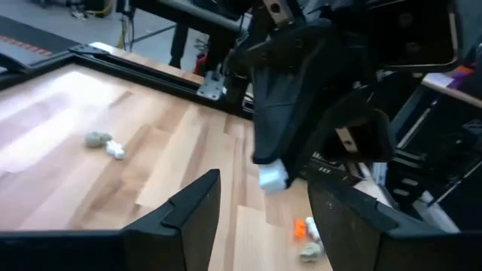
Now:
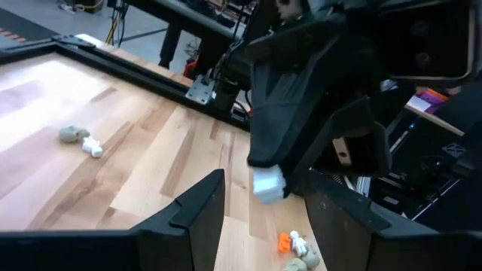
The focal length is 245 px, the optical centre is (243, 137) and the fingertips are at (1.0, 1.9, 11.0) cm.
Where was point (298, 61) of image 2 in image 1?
[292, 63]
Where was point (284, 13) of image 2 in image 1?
[276, 19]
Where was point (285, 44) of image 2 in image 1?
[279, 48]
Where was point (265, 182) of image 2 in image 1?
[268, 176]
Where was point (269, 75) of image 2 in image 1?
[268, 77]
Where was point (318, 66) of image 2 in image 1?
[310, 67]
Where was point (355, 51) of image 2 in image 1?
[344, 48]
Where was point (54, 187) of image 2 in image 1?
[86, 188]
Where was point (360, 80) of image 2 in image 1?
[352, 74]
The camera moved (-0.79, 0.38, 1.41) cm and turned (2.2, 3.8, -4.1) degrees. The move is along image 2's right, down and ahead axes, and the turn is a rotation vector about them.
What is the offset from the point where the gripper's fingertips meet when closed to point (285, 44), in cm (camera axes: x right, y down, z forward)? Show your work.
Same point in image 1: (279, 48)
Lens distortion: small
With the camera's turn undone = (279, 48) rotated by (-2.2, -3.8, 4.1) degrees = (268, 61)
Shift in x = 268 − 285 = -17 px
Pixels from centre = 268 − 243 = 25 px
Depth = (focal length × move right − pixels from centre × move ahead) / shift = (245 × (-0.79) − 25 × 1.41) / (-17) = (-193.55 − 35.25) / (-17) = -228.8 / (-17) = 13.5 cm
Right of the camera = (x − centre x) × depth / focal length = (285 − 243) × 13.5 / 245 = 2.3 cm
Down from the camera = (y − centre y) × depth / focal length = (44 − 137) × 13.5 / 245 = -5.1 cm
From the fingertips = (right, down, depth) − fingertips = (2.3, -5.1, 13.5) − (1.0, 1.9, 11.0) = (1.3, -7.0, 2.5) cm
Between the fingers? no
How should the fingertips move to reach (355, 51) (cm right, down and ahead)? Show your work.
Same point in image 1: (344, 48)
Lens distortion: small
With the camera's turn undone = (344, 48) rotated by (-2.2, -3.8, 4.1) degrees = (330, 67)
Shift in x = 330 − 355 = -25 px
Pixels from centre = 330 − 243 = 87 px
Depth = (focal length × move right − pixels from centre × move ahead) / shift = (245 × (-0.79) − 87 × 1.41) / (-25) = (-193.55 − 122.67) / (-25) = -316.22 / (-25) = 12.6 cm
Right of the camera = (x − centre x) × depth / focal length = (355 − 243) × 12.6 / 245 = 5.8 cm
Down from the camera = (y − centre y) × depth / focal length = (51 − 137) × 12.6 / 245 = -4.4 cm
From the fingertips = (right, down, depth) − fingertips = (5.8, -4.4, 12.6) − (1.0, 1.9, 11.0) = (4.8, -6.3, 1.6) cm
Between the fingers? no
